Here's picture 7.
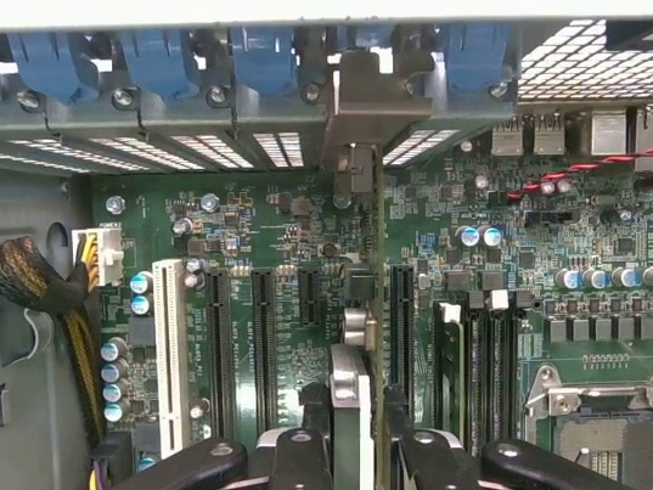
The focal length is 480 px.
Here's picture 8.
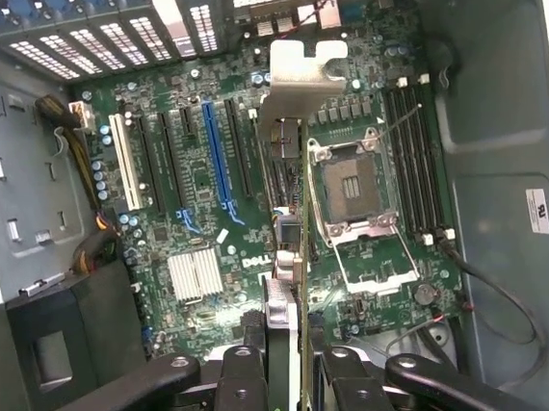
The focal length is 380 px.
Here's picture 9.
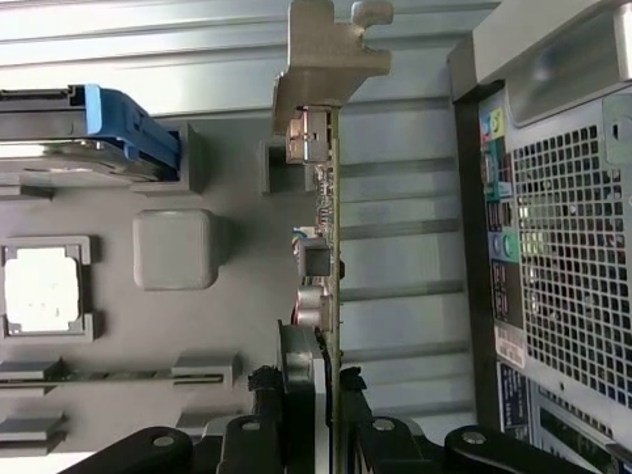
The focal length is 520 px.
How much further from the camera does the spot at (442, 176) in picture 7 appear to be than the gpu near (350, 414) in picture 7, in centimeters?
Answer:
approximately 8.4 centimeters
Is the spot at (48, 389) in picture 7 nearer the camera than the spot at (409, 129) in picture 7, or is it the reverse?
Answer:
the spot at (409, 129) in picture 7
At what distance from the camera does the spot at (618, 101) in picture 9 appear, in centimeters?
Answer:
approximately 18.4 centimeters
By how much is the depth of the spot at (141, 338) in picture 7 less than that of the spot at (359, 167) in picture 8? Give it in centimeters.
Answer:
14.5 centimeters
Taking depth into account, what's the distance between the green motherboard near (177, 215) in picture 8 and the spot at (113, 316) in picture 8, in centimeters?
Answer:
approximately 10.1 centimeters
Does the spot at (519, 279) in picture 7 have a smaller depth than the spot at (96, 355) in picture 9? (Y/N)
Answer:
Y
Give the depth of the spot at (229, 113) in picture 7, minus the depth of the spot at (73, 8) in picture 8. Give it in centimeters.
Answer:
-12.4 centimeters
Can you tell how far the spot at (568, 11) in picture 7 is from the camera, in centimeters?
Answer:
approximately 6.3 centimeters
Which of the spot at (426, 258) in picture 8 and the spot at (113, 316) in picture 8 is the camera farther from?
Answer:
the spot at (426, 258) in picture 8
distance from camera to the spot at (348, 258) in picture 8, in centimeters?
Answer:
approximately 36.1 centimeters
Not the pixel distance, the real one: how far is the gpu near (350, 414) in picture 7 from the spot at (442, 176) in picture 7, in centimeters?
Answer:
approximately 12.2 centimeters
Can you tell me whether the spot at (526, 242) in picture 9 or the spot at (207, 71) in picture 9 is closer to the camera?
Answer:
the spot at (526, 242) in picture 9
